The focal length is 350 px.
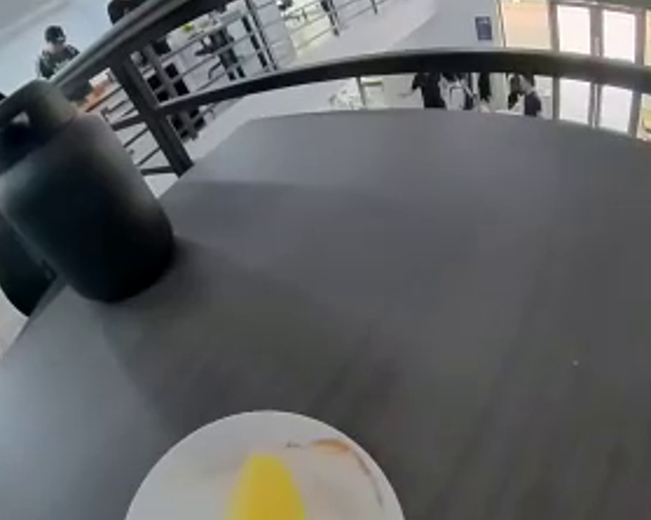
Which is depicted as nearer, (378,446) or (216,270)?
(378,446)

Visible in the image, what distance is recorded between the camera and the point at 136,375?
244mm

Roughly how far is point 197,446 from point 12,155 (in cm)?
27.5

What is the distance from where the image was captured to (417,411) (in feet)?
0.625

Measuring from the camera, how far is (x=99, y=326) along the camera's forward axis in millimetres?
302

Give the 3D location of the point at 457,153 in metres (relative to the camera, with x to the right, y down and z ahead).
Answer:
(0.132, -0.106, 0.380)

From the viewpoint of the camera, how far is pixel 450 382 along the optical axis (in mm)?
201

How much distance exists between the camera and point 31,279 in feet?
2.495

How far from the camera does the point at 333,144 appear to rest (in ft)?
1.486

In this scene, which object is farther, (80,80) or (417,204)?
(80,80)

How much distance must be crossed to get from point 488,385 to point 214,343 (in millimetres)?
183

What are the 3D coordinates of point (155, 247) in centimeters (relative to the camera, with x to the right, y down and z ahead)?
(-16.2, -1.9, 32.7)

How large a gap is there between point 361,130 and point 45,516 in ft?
1.702

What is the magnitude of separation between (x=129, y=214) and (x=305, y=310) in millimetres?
183

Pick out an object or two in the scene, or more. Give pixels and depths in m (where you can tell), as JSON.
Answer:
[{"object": "dark table", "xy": [577, 312]}, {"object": "dark bottle", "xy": [69, 193], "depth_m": 0.250}, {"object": "plate", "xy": [338, 474], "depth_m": 0.162}]

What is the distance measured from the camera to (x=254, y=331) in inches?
10.08

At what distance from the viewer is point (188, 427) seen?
0.201 metres
